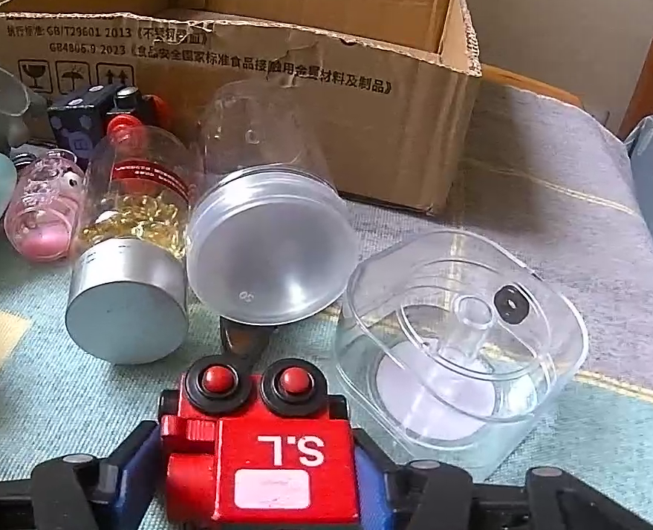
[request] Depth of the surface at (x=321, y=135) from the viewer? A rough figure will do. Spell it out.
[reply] two hundred forty-seven millimetres
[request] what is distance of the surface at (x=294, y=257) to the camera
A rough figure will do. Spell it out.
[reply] one hundred seventy millimetres
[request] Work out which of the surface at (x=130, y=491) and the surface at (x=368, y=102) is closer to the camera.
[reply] the surface at (x=130, y=491)
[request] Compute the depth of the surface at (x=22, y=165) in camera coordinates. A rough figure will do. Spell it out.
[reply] two hundred twenty-one millimetres
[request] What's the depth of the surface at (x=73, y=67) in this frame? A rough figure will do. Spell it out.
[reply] two hundred forty-one millimetres
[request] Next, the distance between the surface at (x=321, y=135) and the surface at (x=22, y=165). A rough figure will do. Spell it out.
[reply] one hundred thirty-seven millimetres
